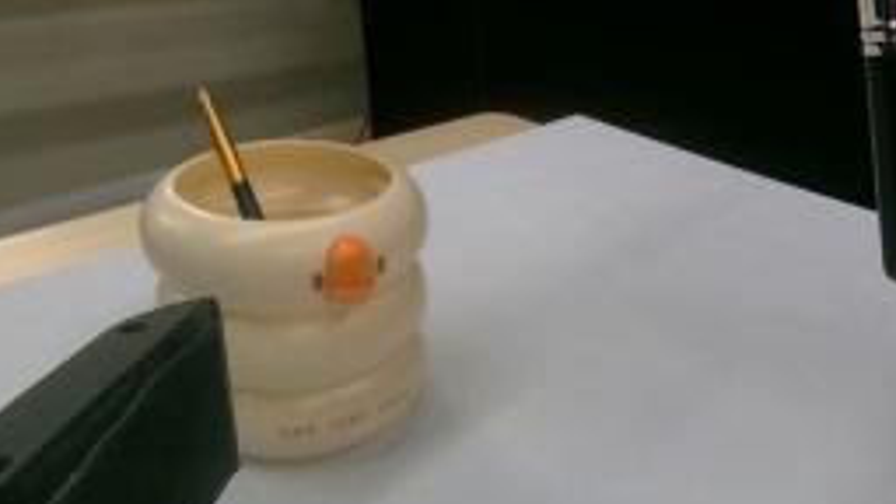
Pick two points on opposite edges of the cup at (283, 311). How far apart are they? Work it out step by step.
Physical span ≈ 12.6 cm
Edges: (283, 141), (283, 456)
Apparent span = 456 − 141 = 315 px
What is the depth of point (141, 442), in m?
0.072
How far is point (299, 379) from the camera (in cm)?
26.6
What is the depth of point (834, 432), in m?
0.323
